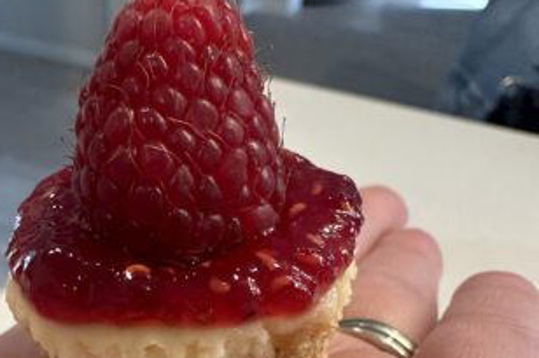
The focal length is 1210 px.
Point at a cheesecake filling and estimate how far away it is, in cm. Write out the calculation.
Pixel: (172, 344)
Edge pixels: (46, 351), (333, 327)
Size in pixels = sqrt((333 - 46)^2 + (351 - 327)^2) = 288 px
Real size ≈ 2.9 cm
Depth = focal length * real size / size in pixels = 1210 * 2.9 / 288 = 12.2 cm
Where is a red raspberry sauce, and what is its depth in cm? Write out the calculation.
Pixel: (175, 287)
Edge pixels: (14, 273), (354, 245)
Size in pixels = sqrt((354 - 14)^2 + (273 - 245)^2) = 341 px
Real size ≈ 3.4 cm
Depth = focal length * real size / size in pixels = 1210 * 3.4 / 341 = 12.1 cm
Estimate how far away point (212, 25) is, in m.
0.12
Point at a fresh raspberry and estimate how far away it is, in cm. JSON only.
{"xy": [179, 131], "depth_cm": 11.4}
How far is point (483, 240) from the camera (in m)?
0.19
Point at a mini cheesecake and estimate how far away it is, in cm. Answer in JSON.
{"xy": [182, 233], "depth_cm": 11.7}
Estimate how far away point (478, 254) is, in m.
0.19
